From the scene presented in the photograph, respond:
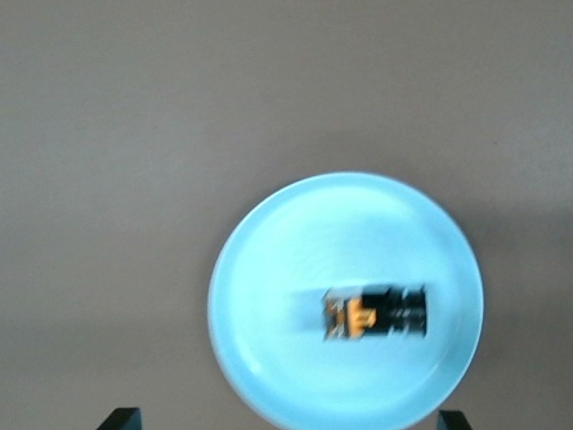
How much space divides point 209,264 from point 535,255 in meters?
0.233

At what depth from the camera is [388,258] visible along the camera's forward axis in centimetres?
34.2

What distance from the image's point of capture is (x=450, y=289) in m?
0.336

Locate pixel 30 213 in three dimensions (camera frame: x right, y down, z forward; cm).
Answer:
(-18.0, -0.1, 36.4)

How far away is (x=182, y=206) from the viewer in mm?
357

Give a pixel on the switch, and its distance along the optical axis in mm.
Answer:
(374, 314), 316 mm

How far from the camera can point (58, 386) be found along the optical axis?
368mm

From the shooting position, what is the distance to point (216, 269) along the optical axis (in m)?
0.341

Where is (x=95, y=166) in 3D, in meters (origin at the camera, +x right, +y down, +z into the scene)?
(-0.132, -0.033, 0.360)

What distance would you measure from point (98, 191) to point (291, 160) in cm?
13.7

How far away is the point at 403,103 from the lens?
0.345 metres

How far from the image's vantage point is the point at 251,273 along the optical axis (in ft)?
1.141

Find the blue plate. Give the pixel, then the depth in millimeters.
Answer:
(290, 372), 352 millimeters

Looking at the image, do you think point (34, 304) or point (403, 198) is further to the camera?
point (34, 304)

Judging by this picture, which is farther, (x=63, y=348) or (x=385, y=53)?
(x=63, y=348)

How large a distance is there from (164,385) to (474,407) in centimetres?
22.9

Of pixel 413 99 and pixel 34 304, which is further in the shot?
pixel 34 304

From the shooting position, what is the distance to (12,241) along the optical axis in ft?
1.200

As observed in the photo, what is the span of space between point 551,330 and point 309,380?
18.0 cm
